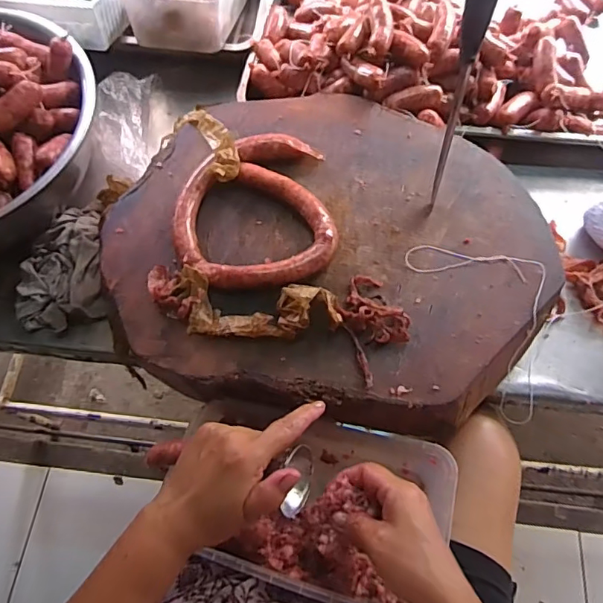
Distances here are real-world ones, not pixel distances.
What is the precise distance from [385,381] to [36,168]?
0.45 metres

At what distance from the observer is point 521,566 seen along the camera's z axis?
3.493ft

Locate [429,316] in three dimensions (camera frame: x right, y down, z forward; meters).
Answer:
(0.126, 0.015, 0.497)

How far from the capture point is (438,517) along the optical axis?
0.47 m

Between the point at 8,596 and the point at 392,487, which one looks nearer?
the point at 392,487

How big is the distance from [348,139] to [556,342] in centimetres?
33.4

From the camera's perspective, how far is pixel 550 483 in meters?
1.19

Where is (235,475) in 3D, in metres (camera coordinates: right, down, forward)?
(-0.050, 0.132, 0.384)

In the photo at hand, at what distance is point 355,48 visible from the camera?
2.026 feet

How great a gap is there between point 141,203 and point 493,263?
14.89 inches

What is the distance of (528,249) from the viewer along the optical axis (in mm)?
521

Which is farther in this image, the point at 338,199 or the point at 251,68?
the point at 251,68

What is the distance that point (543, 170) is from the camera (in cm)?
67.6

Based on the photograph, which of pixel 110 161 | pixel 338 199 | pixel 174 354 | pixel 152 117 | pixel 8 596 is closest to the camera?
pixel 174 354

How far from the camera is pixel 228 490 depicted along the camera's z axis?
1.255 ft

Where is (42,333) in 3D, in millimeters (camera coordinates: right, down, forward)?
(-309, 38, 603)

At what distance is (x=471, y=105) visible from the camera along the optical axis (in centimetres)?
65.9

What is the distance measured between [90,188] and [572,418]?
115.6cm

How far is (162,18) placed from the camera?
0.68m

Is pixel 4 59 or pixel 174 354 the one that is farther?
pixel 4 59

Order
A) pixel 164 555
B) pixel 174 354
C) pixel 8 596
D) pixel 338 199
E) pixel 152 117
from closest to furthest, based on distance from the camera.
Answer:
pixel 164 555 → pixel 174 354 → pixel 338 199 → pixel 152 117 → pixel 8 596

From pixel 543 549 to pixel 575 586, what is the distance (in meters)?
0.09

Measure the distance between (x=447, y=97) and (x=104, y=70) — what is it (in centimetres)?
48.3
